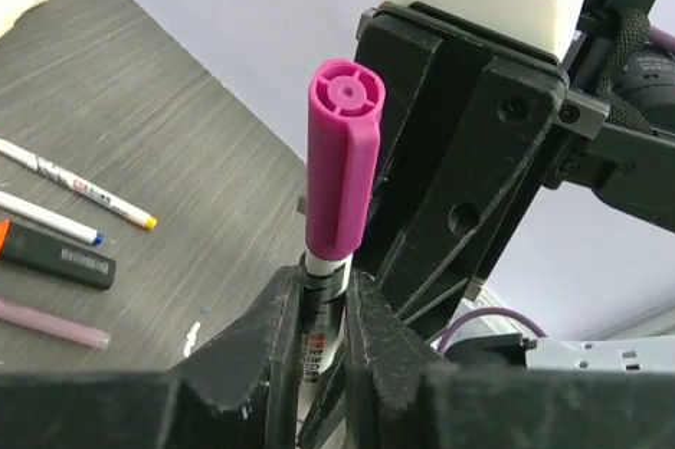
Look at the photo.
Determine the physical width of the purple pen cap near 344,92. Approximately 12mm.
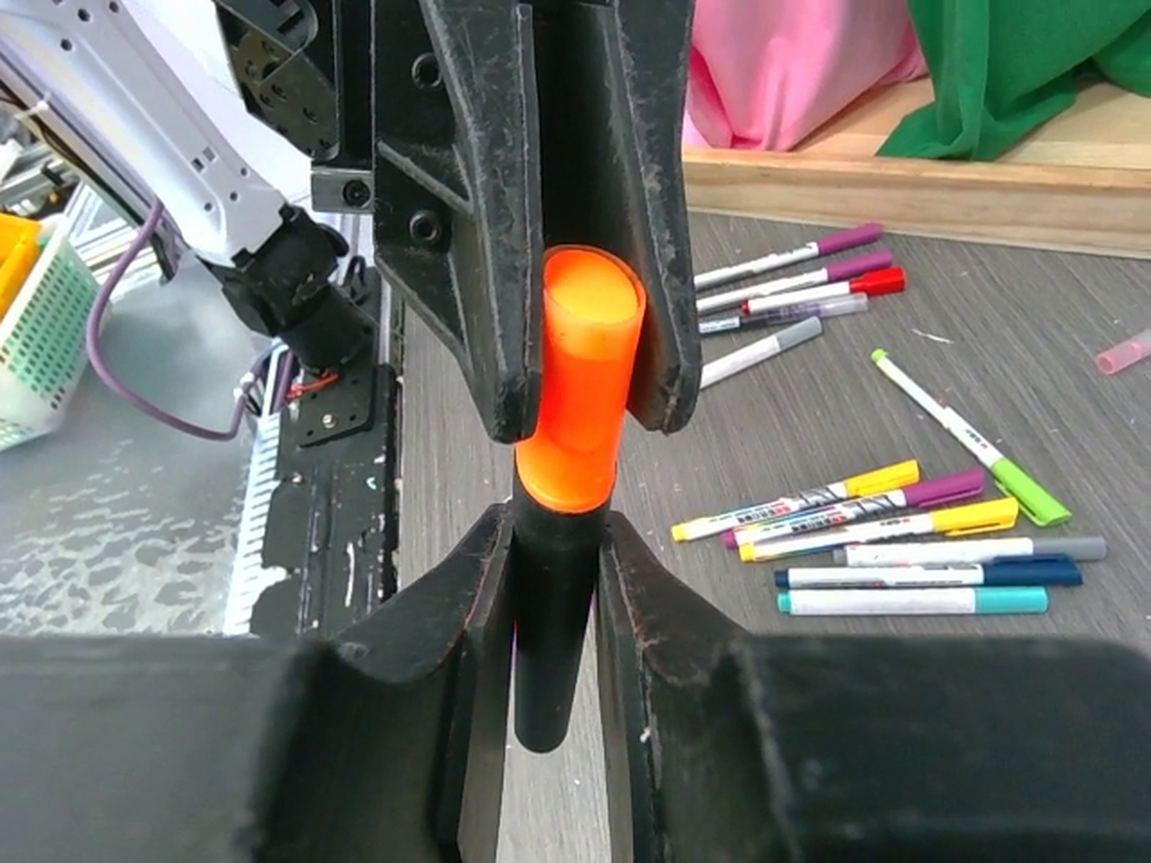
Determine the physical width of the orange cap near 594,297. Approximately 12mm.
